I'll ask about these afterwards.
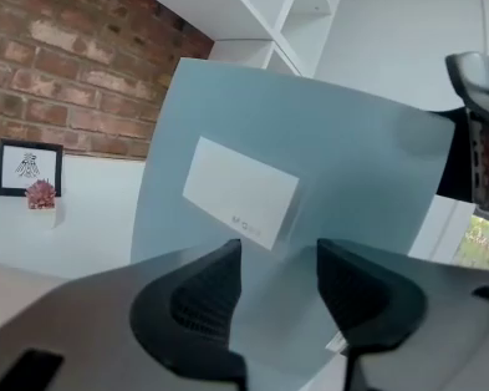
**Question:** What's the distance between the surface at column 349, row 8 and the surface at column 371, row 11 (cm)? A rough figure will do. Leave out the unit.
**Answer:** 15

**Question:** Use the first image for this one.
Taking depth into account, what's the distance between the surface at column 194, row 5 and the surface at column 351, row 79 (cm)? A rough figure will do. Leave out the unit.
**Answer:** 85

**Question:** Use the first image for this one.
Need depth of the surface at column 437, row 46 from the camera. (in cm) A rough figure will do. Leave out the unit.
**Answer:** 44

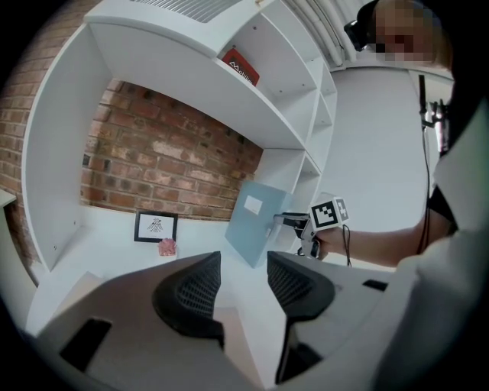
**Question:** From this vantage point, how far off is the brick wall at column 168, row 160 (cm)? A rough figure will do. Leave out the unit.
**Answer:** 40

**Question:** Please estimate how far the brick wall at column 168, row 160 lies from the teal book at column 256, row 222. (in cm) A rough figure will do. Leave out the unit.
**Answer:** 43

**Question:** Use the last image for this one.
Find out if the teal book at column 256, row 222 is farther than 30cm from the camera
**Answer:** yes

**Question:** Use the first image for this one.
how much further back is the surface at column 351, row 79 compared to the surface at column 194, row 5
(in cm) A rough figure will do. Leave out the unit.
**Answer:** 45

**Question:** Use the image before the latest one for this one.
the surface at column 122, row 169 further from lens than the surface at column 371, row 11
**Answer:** no

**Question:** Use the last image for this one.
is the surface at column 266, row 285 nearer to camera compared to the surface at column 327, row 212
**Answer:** no

